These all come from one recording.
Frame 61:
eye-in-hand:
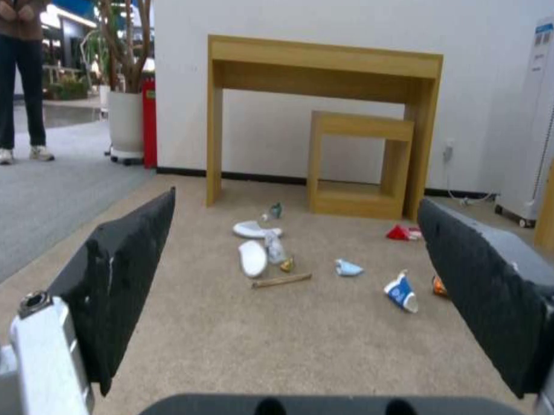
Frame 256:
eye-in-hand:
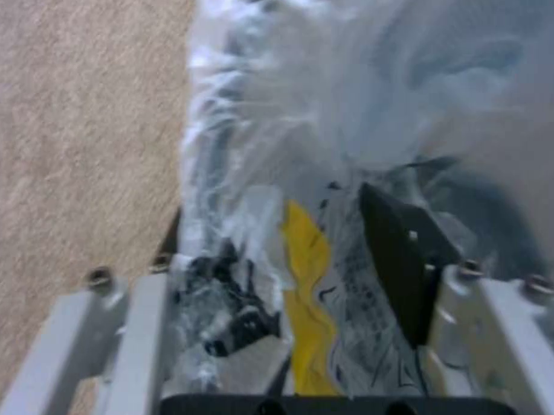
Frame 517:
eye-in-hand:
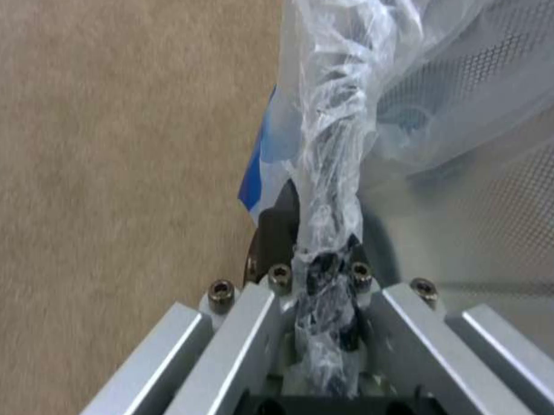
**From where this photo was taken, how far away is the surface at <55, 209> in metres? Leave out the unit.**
0.37

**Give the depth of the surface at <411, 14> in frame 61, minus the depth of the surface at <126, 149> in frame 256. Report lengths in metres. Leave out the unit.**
1.85

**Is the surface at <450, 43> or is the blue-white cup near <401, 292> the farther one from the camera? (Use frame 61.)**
surface at <450, 43>

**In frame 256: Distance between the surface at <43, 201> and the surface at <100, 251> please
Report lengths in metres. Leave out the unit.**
0.08

